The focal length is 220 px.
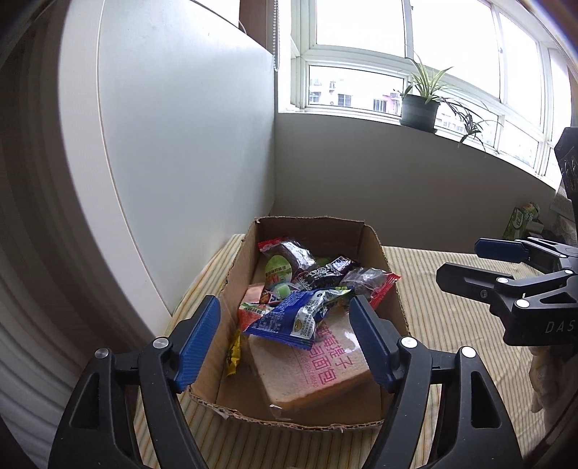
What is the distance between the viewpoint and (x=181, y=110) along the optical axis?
7.72 inches

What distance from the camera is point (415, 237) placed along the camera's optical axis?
0.772 metres

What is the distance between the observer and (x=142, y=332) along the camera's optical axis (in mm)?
170

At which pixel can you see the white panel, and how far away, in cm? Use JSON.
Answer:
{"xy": [180, 144], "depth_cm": 21.0}

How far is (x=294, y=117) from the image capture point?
0.616 m

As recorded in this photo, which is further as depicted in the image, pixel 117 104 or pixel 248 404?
pixel 248 404

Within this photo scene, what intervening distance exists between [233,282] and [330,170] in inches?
22.75

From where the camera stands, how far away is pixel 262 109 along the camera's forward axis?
0.497 meters

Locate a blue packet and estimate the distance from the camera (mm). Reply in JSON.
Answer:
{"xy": [289, 319], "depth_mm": 168}

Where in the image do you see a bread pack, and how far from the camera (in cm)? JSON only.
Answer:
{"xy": [310, 371], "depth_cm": 14.5}

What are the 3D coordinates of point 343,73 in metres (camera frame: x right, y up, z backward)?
(0.364, 1.031, -1.069)

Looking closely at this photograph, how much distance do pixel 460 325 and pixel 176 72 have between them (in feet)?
1.495

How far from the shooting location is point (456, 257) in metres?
0.318

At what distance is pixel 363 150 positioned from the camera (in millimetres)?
636

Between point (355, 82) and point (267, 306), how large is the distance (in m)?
1.442

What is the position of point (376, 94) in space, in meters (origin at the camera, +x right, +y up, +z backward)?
(0.581, 0.918, -1.108)

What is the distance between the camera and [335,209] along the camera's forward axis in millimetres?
768

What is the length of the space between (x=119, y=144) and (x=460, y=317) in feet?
1.389

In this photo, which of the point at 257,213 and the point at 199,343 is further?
the point at 257,213

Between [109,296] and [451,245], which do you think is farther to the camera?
[451,245]

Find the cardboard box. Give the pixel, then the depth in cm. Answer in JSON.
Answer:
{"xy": [391, 288], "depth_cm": 20.0}

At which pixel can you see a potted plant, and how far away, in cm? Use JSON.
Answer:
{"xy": [419, 108], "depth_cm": 52.6}
